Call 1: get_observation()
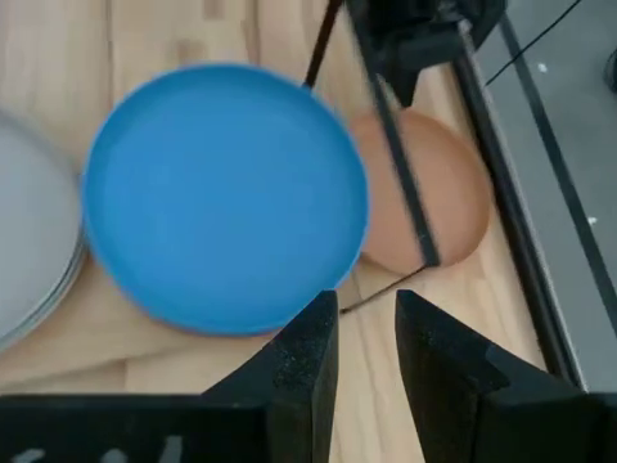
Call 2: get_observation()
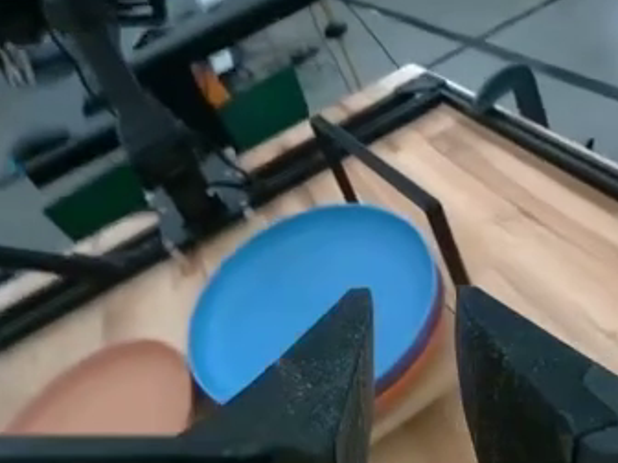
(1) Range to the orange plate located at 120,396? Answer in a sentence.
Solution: Looking through the camera, the orange plate located at 120,396 is about 497mm away.
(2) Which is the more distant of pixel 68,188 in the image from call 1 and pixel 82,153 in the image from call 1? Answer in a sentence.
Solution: Of pixel 68,188 in the image from call 1 and pixel 82,153 in the image from call 1, the more remote from the camera is pixel 82,153 in the image from call 1.
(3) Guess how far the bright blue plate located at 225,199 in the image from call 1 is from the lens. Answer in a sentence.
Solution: From the lens, the bright blue plate located at 225,199 in the image from call 1 is about 312mm away.
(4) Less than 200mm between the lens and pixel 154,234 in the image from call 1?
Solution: nope
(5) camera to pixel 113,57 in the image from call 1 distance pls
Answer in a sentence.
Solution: The range from the camera to pixel 113,57 in the image from call 1 is 433mm.
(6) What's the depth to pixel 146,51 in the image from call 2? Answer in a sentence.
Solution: Looking through the camera, pixel 146,51 in the image from call 2 is about 1170mm away.
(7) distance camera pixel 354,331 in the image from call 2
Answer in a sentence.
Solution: Judging by eye, pixel 354,331 in the image from call 2 is 86mm from the camera.
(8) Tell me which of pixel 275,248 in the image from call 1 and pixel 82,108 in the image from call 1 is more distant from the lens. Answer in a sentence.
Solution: Looking at pixel 275,248 in the image from call 1 and pixel 82,108 in the image from call 1, the one further back is pixel 82,108 in the image from call 1.
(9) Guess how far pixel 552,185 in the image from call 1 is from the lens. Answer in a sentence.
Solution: The depth of pixel 552,185 in the image from call 1 is 1581mm.
